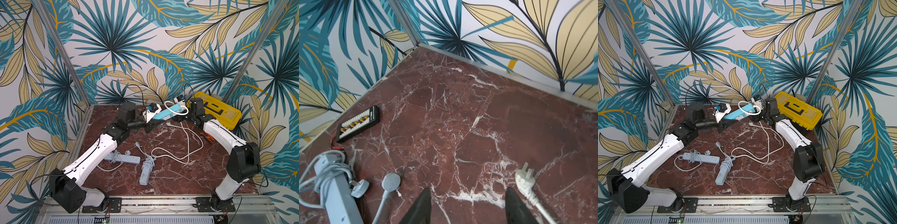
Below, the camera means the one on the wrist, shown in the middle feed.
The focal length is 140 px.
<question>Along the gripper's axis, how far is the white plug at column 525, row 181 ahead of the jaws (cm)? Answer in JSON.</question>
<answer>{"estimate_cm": 12.3}</answer>
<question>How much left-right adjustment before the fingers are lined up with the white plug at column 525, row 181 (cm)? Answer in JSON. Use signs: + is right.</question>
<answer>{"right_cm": 10.6}</answer>
